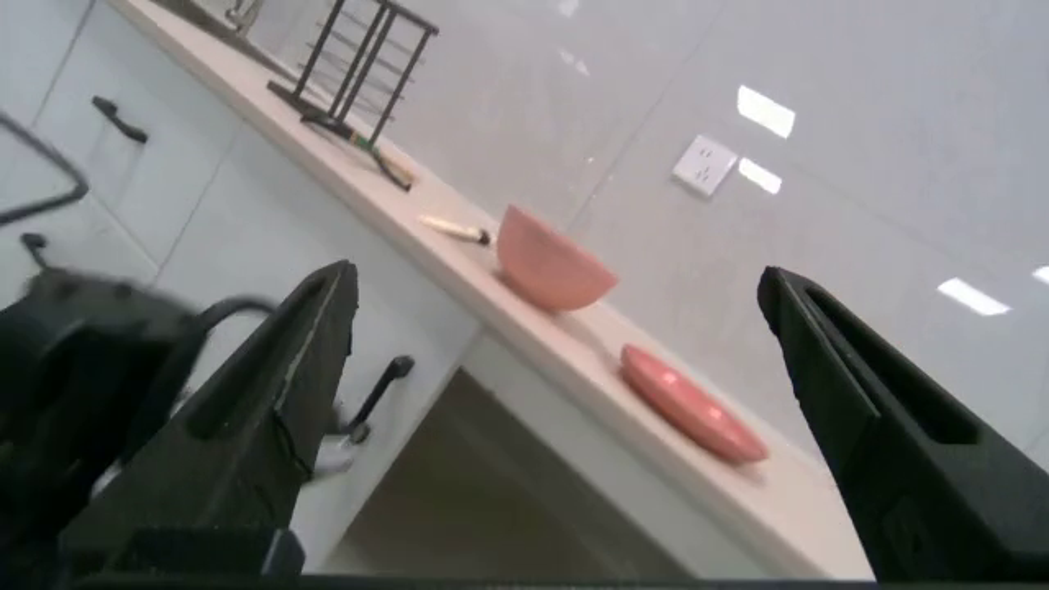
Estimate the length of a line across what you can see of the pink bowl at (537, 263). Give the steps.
True size: about 11.9 cm
Edges: (498, 237), (594, 300)
Apparent size = sqrt((594 - 498)^2 + (300 - 237)^2) = 115 px
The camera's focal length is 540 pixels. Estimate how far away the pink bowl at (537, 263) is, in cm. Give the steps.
Depth = focal length * true size / apparent size = 540 * 11.9 / 115 = 55.9 cm
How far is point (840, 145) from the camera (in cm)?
89.7
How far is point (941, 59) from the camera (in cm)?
85.2
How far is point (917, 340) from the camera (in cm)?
83.7
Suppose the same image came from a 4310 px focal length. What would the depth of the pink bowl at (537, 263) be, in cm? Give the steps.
Depth = focal length * true size / apparent size = 4310 * 11.9 / 115 = 446.0 cm
